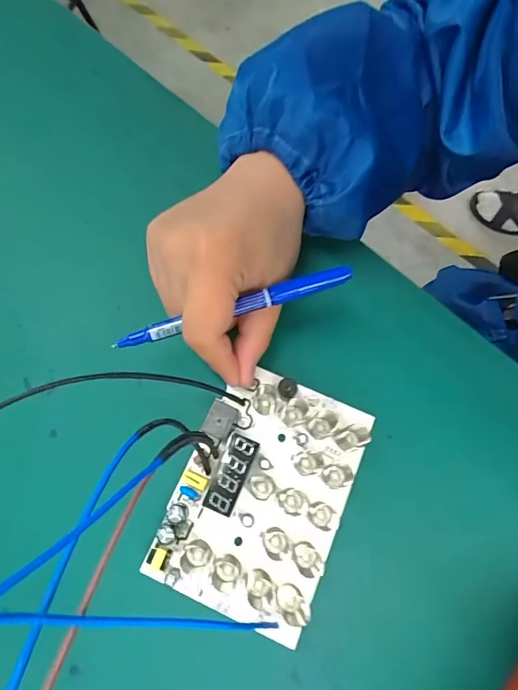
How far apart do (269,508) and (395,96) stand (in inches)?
10.83

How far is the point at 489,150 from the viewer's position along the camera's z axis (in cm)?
27.9

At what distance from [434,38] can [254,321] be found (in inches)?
8.68

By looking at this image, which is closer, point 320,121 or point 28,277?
point 320,121

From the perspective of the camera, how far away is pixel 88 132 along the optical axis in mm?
382

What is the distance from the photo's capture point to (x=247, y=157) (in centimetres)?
24.7

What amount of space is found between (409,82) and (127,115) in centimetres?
23.0

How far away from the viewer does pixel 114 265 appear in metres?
0.484

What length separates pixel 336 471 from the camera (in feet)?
0.767

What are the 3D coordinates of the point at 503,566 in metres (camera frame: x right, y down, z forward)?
(0.135, 0.122, 0.229)

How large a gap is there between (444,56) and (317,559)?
12.69 inches

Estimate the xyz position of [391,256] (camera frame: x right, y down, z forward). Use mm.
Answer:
(377, -251, 1174)

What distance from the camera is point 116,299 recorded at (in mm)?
502

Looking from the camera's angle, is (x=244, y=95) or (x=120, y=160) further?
(x=120, y=160)

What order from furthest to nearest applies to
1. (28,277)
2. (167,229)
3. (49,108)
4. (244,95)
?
(28,277) → (49,108) → (244,95) → (167,229)

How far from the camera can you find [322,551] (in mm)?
220

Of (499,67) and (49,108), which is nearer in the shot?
(499,67)

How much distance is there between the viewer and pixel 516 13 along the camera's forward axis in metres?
0.229

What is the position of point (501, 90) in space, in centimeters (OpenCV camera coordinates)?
(15.1, -15.8, 25.7)

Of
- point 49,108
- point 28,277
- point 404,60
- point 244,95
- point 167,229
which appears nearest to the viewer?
point 167,229

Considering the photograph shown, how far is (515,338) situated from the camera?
1.418 ft

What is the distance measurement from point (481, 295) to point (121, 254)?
41.6 cm

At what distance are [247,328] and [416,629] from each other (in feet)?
0.607
